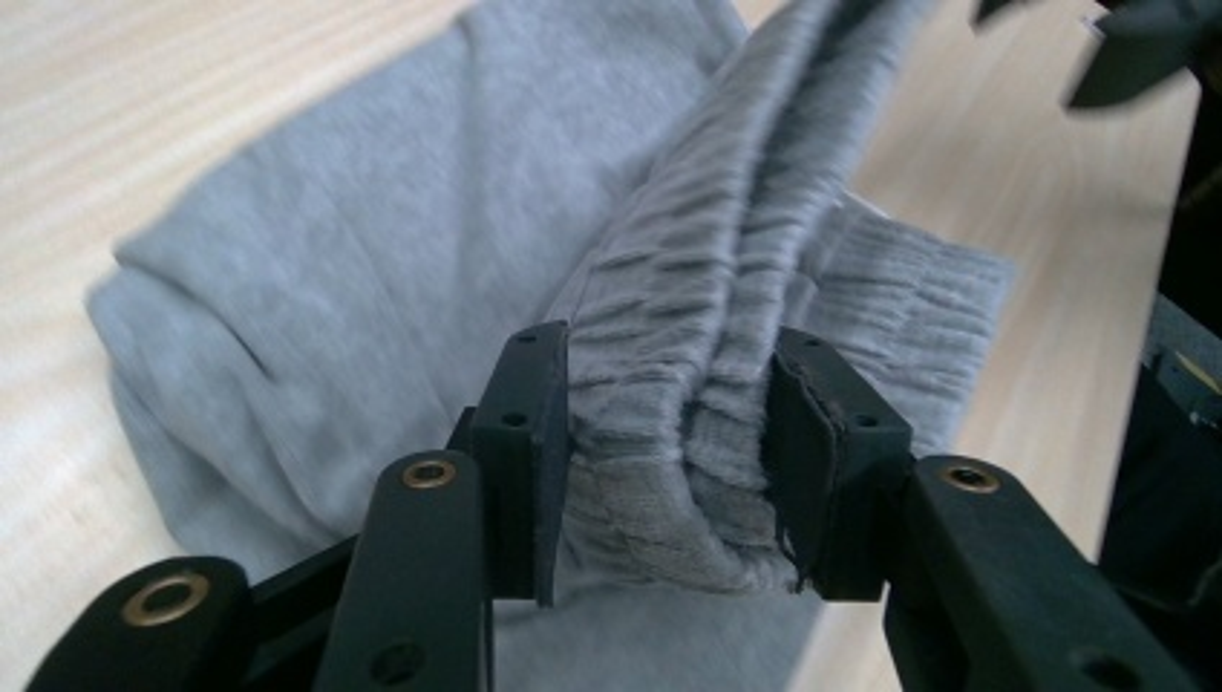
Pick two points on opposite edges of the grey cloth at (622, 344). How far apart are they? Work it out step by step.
Real size ~ 18.0 cm
Edge pixels: (108, 344), (987, 344)
Size in pixels = 987 - 108 = 879 px
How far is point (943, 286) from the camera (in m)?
0.127
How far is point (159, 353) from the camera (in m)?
0.129
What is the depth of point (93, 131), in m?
0.170
